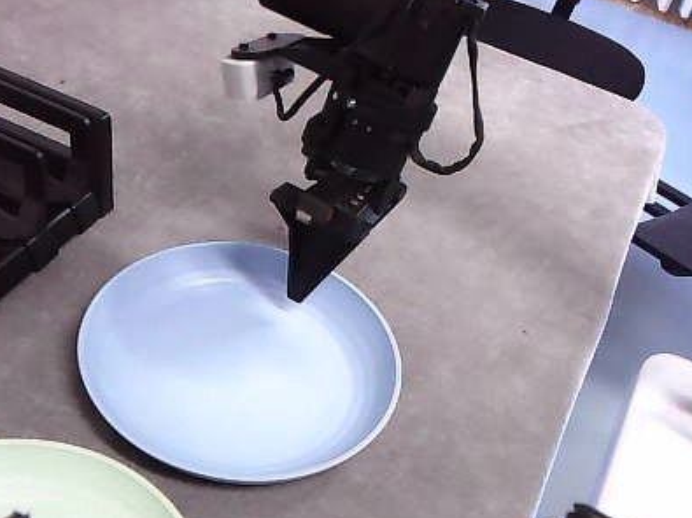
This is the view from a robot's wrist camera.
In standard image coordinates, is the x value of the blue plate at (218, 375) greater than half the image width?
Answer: no
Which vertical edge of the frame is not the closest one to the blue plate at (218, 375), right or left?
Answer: right
